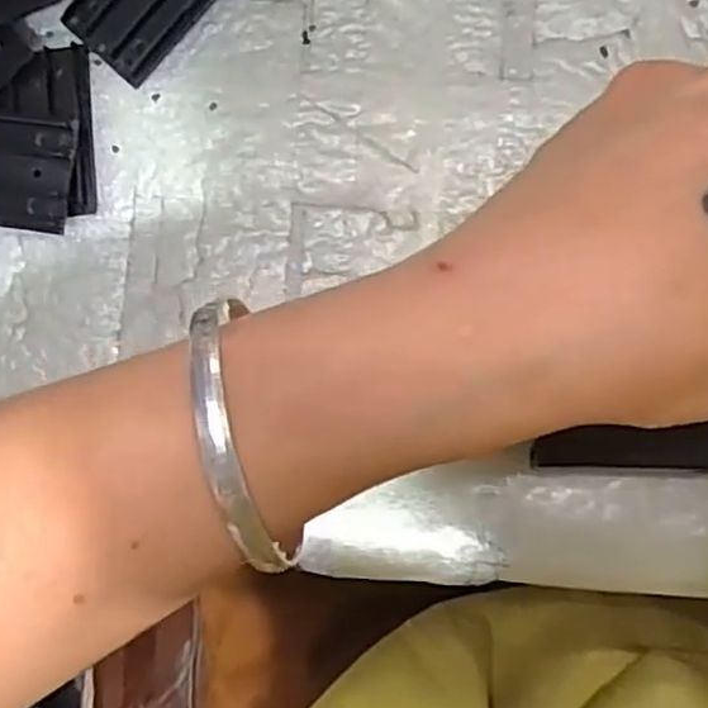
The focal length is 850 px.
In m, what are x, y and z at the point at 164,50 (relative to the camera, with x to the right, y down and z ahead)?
(-0.060, -0.096, 0.262)

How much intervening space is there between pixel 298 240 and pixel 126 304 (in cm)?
5.8

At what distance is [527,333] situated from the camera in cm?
15.0

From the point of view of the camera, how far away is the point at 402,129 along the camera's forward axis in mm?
256

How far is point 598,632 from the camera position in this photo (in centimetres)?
34.4

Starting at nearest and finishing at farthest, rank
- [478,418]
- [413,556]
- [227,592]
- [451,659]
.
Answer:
[478,418] → [413,556] → [451,659] → [227,592]

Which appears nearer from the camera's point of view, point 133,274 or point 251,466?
point 251,466

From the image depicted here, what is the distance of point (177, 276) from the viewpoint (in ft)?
0.861

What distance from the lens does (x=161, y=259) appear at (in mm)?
264

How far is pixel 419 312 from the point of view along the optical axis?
152 mm

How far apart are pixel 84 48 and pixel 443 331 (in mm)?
179

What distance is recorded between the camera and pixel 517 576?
0.254 meters

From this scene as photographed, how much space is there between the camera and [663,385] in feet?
0.509

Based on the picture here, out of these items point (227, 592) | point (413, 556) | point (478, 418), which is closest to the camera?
point (478, 418)

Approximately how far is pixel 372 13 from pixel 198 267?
3.73 inches

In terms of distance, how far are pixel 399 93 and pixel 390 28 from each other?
0.81 inches

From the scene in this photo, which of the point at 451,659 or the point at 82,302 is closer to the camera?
the point at 82,302

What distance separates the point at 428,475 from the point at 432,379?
0.110m

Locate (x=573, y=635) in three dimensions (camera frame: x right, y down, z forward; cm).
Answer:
(8.6, 11.1, 35.1)

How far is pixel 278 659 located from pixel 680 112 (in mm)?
338

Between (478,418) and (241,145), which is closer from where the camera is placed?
(478,418)

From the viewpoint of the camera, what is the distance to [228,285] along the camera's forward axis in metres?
0.258

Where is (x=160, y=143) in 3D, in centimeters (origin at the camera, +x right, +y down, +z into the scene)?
(-6.1, -6.6, 26.2)
